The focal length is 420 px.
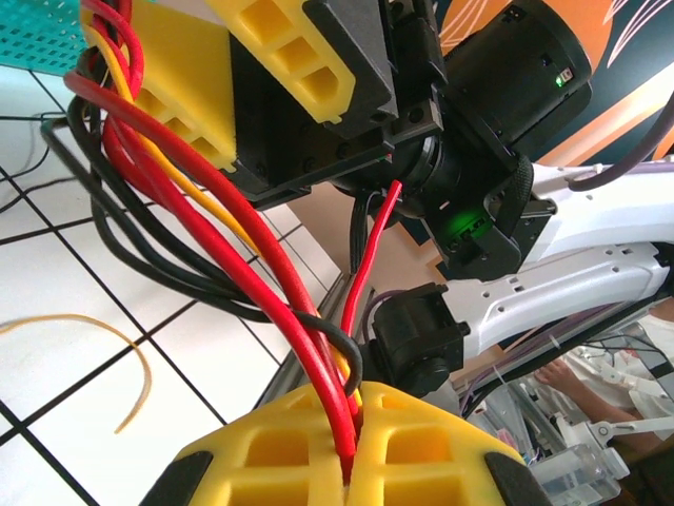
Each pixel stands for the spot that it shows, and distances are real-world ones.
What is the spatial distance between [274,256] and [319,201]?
26.02 inches

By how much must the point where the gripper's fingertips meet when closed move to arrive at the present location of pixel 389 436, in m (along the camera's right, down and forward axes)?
(0.008, -0.003, -0.023)

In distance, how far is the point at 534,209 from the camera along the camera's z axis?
26.9 centimetres

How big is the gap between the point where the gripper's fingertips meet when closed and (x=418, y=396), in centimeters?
31.8

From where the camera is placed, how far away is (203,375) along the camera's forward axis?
1.052ft

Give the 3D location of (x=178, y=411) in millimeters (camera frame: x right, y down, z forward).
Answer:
(-107, 107, 284)

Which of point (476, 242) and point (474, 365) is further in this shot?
point (474, 365)

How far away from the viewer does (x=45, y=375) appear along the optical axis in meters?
0.230

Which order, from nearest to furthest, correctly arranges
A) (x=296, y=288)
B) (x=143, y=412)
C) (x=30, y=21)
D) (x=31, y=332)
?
(x=296, y=288) < (x=31, y=332) < (x=143, y=412) < (x=30, y=21)

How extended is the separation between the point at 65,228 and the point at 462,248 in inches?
10.96

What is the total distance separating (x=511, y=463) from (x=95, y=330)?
27.9cm

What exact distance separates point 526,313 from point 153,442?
315mm

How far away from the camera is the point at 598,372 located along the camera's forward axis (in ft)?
4.081

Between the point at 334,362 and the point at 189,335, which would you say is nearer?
the point at 334,362

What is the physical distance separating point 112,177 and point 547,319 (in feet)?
1.309

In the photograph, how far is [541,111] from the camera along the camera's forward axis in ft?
0.681

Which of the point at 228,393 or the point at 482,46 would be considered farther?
the point at 228,393

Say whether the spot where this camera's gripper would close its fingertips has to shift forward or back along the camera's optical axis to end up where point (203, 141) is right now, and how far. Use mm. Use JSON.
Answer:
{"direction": "forward", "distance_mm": 53}

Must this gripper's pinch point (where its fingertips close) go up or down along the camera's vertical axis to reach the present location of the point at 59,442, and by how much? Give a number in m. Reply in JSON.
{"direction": "down", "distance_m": 0.064}

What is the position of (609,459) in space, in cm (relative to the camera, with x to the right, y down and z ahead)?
(44.5, 33.1, 67.0)

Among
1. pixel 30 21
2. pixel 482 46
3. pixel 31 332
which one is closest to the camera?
pixel 482 46

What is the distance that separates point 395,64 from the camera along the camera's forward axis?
0.485 ft

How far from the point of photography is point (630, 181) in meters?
0.305

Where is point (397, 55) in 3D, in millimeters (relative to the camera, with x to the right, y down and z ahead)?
(23, -72, 150)

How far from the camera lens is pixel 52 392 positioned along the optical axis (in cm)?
22.8

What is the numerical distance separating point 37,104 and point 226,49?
0.295 meters

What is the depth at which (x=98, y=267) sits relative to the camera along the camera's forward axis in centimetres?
30.3
